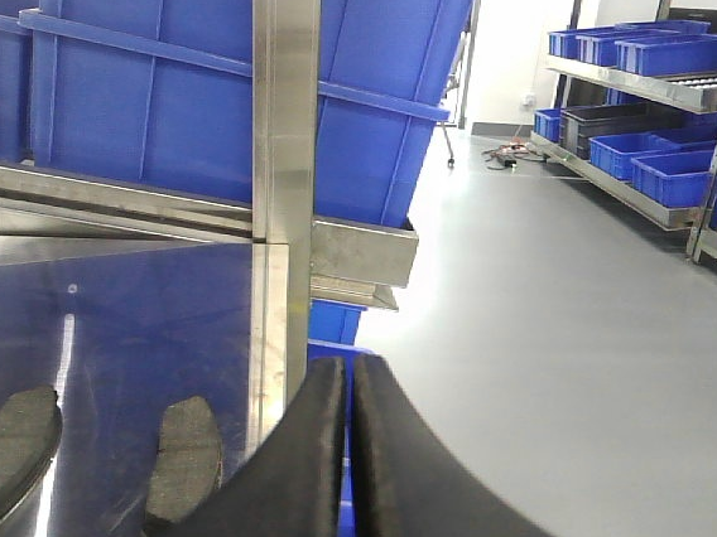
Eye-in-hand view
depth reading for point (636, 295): 255.9 cm.
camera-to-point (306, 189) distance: 64.5 cm.
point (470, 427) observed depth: 172.1 cm.
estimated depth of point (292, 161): 63.2 cm.
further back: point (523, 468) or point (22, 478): Point (523, 468).
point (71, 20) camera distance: 64.0 cm.
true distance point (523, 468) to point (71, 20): 140.8 cm.
